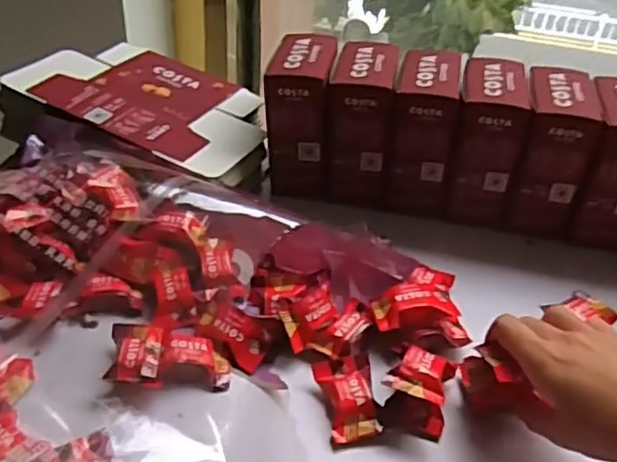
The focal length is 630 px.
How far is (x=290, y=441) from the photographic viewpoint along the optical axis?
15.47 inches

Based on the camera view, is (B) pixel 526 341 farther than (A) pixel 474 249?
No

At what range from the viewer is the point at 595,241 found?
556 mm

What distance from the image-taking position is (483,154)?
53.1 cm

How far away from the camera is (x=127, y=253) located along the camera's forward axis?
471mm

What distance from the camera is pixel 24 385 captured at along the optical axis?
0.412m

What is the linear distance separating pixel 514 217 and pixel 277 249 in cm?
22.2

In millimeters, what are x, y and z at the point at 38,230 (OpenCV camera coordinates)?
(-202, 0, 474)

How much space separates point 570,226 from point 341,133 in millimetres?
216

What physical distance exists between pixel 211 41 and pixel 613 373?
1.115 metres

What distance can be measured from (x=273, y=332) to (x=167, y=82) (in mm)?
296

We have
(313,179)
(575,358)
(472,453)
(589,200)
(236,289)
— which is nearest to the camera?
(575,358)

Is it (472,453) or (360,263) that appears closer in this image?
(472,453)

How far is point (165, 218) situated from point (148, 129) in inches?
4.04

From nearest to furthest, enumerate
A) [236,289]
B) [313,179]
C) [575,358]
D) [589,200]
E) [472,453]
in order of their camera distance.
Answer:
[575,358], [472,453], [236,289], [589,200], [313,179]

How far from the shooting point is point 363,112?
1.735 ft

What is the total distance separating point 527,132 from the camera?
1.676 feet

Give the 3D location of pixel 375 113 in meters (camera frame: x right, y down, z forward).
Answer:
(0.056, -0.098, 0.526)

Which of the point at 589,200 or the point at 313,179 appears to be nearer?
the point at 589,200

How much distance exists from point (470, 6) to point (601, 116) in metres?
2.401

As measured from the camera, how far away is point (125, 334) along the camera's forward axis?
0.437 metres

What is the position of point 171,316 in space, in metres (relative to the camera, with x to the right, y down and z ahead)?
(-0.100, 0.063, 0.463)

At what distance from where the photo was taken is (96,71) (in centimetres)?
61.6
